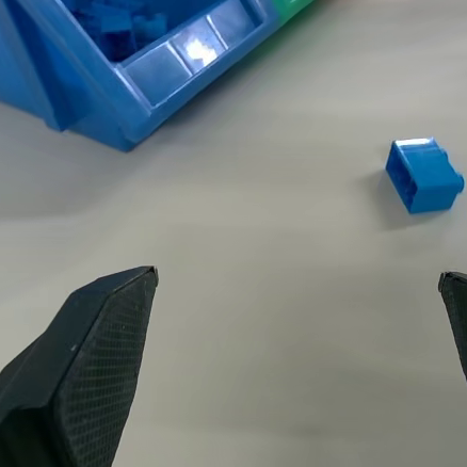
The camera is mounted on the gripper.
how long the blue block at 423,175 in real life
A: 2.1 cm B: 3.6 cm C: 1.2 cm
B
